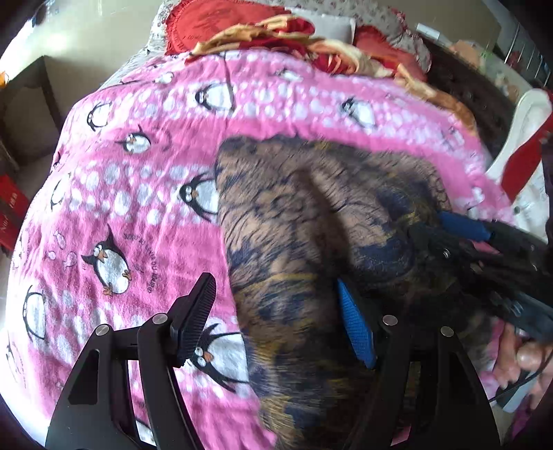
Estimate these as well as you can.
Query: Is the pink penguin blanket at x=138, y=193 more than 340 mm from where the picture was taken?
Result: No
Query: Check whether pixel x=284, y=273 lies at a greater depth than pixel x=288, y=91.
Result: No
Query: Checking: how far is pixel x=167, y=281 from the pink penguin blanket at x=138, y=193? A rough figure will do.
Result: 76 mm
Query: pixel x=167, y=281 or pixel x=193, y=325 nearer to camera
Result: Pixel x=193, y=325
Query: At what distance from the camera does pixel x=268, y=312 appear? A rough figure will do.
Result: 86 mm
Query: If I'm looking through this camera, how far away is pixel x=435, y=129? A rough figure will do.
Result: 248 mm
